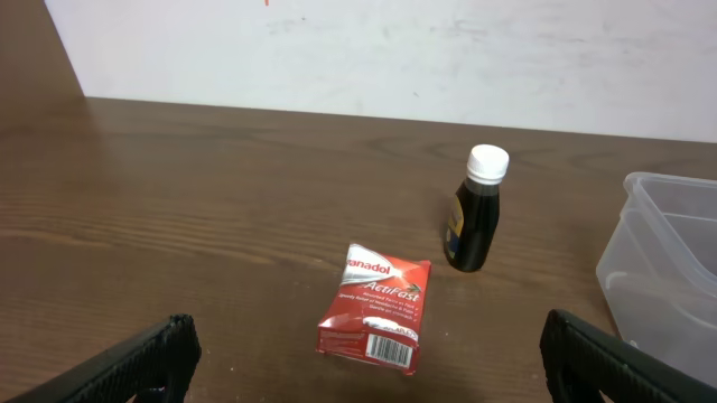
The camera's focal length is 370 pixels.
What's the remaining forward stroke to the red Panadol packet seen at (370, 326)? Reply in plain English.

The axial distance from the jaws to the red Panadol packet seen at (370, 326) is 10.9 centimetres.

Is the separation between the bottle seen at (476, 200) and the tool tip below 13 centimetres?

no

What lateral offset separates the red Panadol packet seen at (370, 326) from the gripper's fingertips? Reply in plain English.

The lateral offset of the red Panadol packet seen at (370, 326) from the gripper fingertips is 0.7 centimetres to the right.

